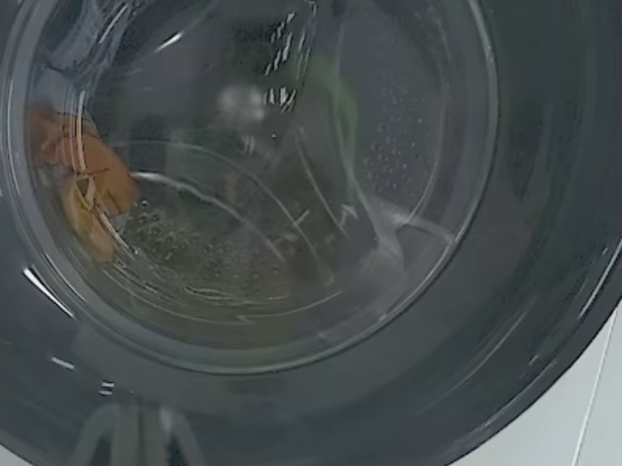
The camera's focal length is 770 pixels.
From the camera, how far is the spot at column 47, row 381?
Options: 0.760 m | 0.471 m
0.471 m
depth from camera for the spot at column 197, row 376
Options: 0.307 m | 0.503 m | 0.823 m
0.503 m
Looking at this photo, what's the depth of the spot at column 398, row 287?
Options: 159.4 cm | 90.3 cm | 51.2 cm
51.2 cm
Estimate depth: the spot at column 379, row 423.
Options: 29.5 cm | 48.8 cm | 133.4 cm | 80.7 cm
48.8 cm
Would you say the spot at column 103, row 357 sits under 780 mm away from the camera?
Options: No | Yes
Yes
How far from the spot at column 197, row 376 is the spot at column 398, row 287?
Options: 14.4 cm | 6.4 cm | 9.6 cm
14.4 cm
